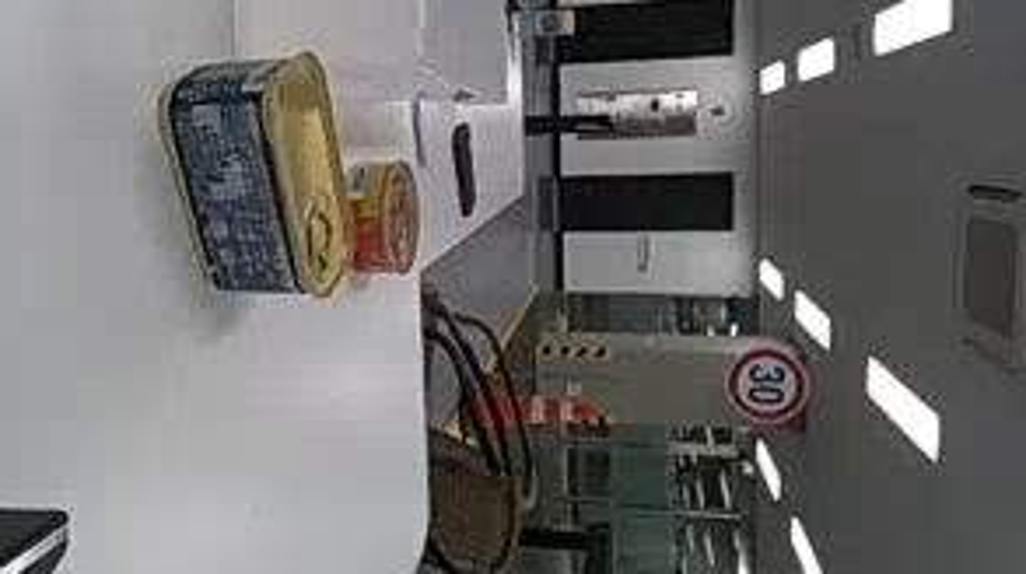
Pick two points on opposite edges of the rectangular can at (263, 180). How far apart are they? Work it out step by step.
Real size ≈ 7.4 cm
Edge pixels: (178, 194), (341, 168)
Size in the image = √((341 - 178)² + (194 - 168)²) = 165 px
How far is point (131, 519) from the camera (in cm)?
30.0
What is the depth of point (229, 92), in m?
0.30
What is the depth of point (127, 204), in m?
0.30
